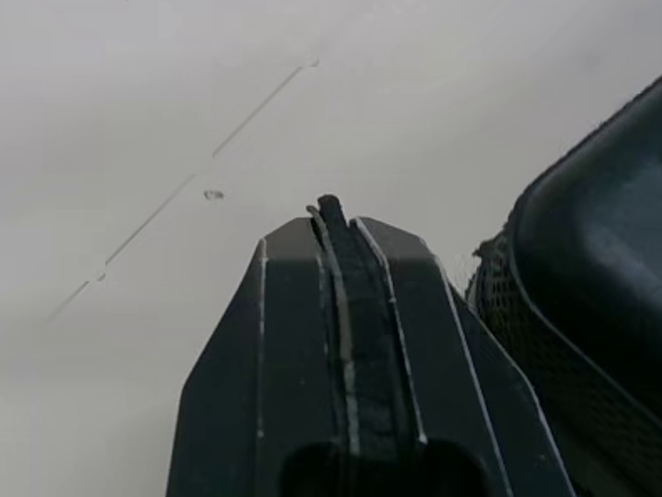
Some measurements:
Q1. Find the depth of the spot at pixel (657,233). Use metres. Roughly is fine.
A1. 0.07

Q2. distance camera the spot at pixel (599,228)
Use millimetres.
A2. 71

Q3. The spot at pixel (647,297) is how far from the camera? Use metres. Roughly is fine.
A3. 0.07

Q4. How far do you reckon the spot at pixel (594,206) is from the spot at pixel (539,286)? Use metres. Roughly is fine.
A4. 0.01

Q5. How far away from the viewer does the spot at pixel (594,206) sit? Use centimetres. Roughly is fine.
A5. 7

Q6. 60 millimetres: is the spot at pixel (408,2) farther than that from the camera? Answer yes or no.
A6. yes

